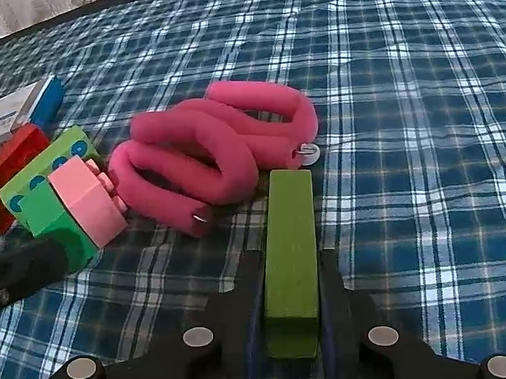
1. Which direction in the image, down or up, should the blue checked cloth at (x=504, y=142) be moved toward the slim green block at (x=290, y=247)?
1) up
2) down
2) down
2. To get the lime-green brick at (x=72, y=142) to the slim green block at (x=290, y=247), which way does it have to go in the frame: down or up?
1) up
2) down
2) down
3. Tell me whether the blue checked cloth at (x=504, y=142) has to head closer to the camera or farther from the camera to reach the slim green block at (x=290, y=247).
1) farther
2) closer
2) closer
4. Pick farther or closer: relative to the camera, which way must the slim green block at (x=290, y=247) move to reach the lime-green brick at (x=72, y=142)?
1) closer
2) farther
2) farther
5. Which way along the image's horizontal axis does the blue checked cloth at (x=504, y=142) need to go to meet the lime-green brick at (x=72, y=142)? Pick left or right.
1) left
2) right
1) left
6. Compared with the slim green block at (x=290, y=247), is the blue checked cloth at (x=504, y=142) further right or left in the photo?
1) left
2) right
2) right
